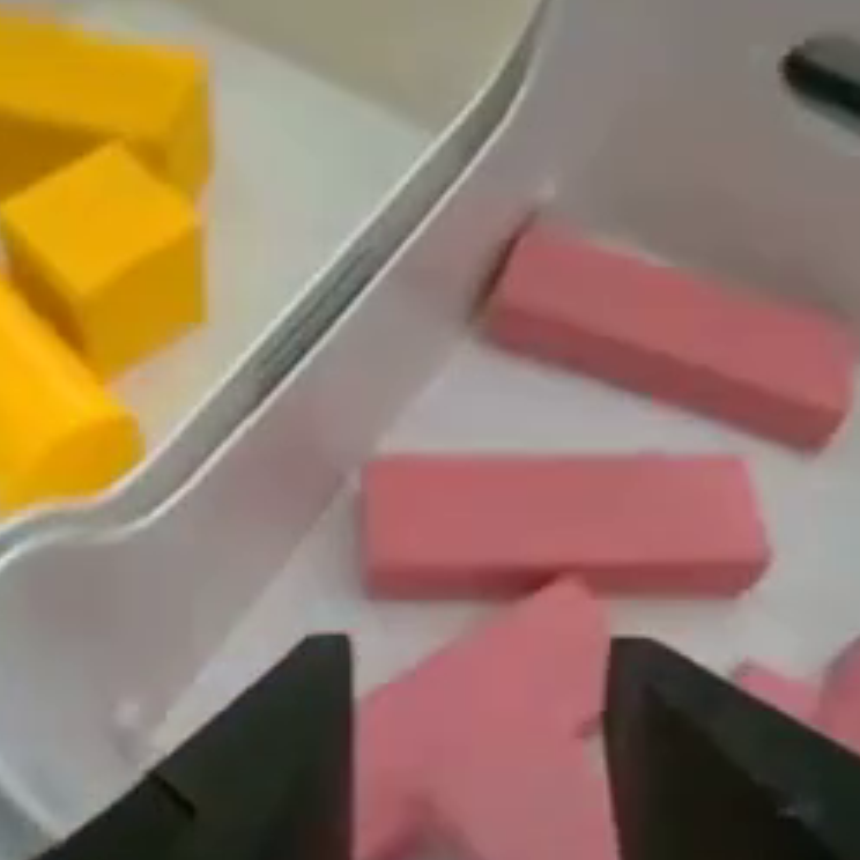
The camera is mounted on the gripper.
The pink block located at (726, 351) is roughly 0.029 meters across.
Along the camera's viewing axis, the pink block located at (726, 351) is 0.237 meters out.
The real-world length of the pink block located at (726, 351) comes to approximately 0.077 meters.
